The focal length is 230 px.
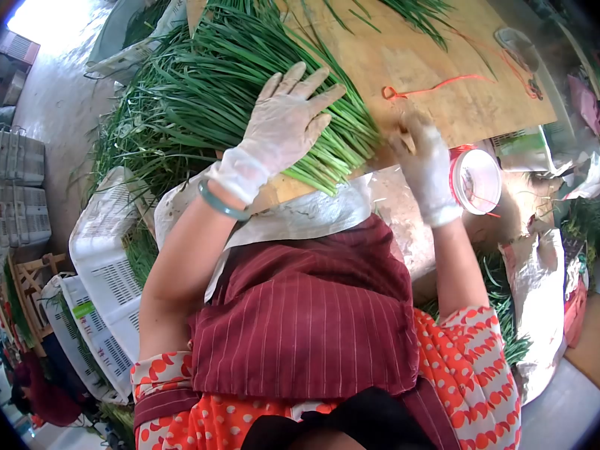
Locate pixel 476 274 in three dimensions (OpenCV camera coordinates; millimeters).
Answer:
(237, 67, 238)

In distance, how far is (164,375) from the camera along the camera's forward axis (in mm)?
144

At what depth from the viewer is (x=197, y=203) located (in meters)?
0.220

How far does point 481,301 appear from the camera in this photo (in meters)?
0.233

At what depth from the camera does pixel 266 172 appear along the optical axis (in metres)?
0.235

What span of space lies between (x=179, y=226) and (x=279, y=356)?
0.157 m

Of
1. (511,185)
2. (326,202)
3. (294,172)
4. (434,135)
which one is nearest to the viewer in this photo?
(434,135)

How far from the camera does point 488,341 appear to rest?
162 millimetres

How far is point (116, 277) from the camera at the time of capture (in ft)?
2.179

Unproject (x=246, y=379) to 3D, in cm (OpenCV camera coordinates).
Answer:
(-4.0, 11.6, 14.0)

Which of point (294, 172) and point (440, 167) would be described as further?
point (294, 172)

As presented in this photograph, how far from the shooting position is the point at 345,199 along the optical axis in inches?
14.46

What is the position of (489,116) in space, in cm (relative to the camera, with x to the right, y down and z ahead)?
(37.3, -21.4, 29.9)

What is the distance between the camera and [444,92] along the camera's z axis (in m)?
0.306

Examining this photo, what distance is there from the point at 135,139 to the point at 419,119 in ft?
2.315

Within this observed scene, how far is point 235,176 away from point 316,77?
0.156m

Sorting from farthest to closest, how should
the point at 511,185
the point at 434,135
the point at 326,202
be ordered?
1. the point at 511,185
2. the point at 326,202
3. the point at 434,135

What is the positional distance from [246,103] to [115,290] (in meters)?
0.815

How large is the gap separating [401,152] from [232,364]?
10.98 inches

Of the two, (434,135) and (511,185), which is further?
(511,185)

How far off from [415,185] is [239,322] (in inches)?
9.48

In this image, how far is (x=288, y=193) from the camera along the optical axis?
1.085ft
